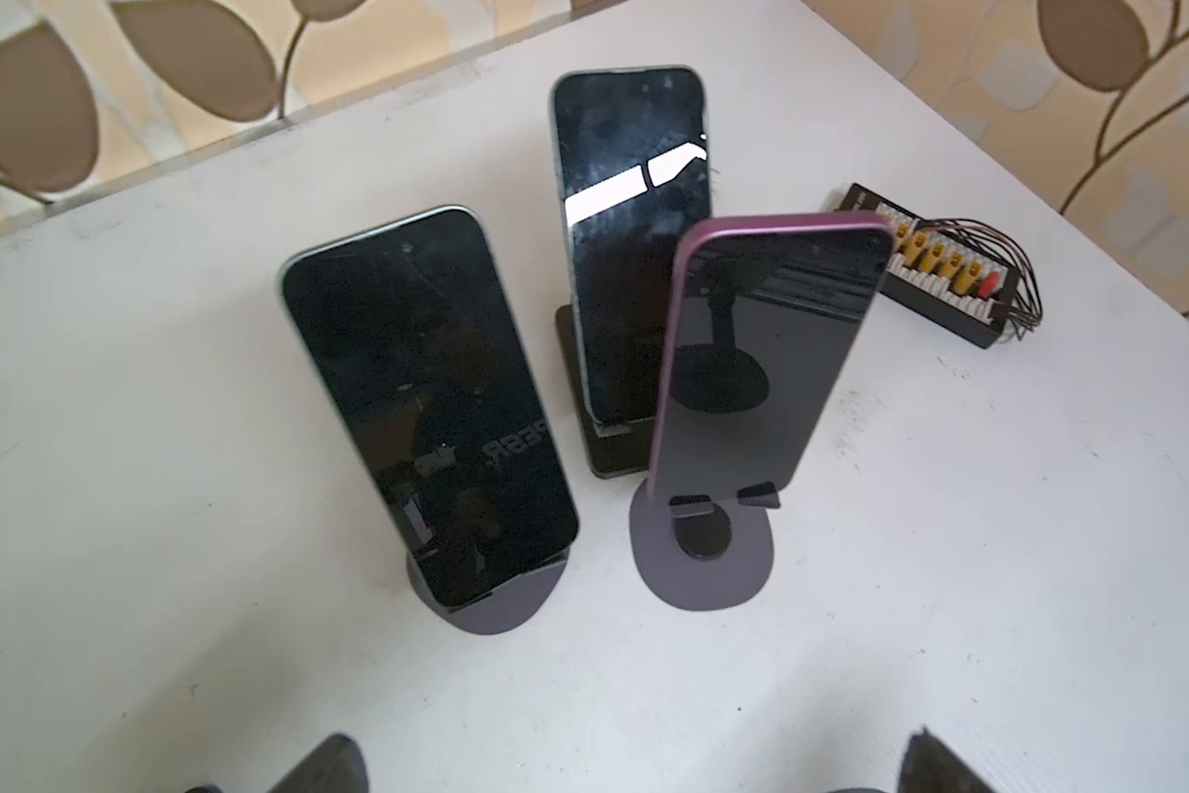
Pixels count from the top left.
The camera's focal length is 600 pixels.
Input: How wide is the silver-edged phone located at (429, 404) from the gripper's point of view (cm)? Just the number.
Output: 7.0
Input: Camera distance of the purple phone located at (763, 358) (cm)? Just the number.
Output: 22.1
